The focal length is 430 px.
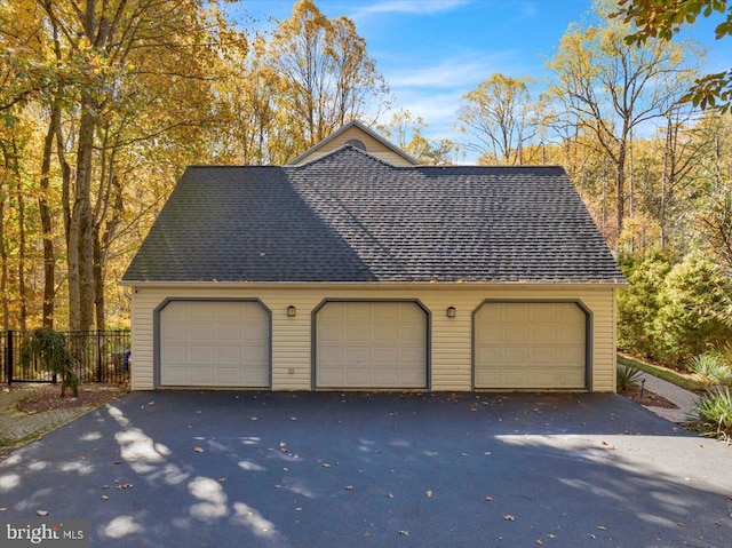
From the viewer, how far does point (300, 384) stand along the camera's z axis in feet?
31.6

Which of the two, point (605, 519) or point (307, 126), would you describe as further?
point (307, 126)

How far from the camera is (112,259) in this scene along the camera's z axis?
21078 mm

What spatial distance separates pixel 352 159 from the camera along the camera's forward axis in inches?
510

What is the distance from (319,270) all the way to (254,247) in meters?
1.81

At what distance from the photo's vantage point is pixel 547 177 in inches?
479

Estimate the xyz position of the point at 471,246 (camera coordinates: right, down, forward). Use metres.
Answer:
(2.53, -0.66, 10.22)

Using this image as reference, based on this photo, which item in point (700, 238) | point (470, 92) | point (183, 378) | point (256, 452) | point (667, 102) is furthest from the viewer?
point (470, 92)

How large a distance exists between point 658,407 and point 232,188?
37.6 ft

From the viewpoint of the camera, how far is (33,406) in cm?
857

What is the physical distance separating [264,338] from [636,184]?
24.8 metres

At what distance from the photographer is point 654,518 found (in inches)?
181

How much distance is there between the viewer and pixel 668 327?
12883mm

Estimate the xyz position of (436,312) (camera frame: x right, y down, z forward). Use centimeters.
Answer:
(159, 88, 962)

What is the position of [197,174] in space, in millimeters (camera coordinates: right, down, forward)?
(-4905, -2893, 12406)

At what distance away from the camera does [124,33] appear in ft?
38.6

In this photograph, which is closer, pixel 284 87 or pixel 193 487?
pixel 193 487

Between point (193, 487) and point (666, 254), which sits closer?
point (193, 487)

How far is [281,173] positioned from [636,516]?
11048 mm

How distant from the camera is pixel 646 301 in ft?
46.2

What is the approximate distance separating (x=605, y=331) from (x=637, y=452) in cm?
362

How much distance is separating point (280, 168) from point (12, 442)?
883cm

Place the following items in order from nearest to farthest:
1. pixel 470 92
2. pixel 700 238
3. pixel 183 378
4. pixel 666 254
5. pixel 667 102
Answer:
pixel 183 378 < pixel 700 238 < pixel 666 254 < pixel 667 102 < pixel 470 92
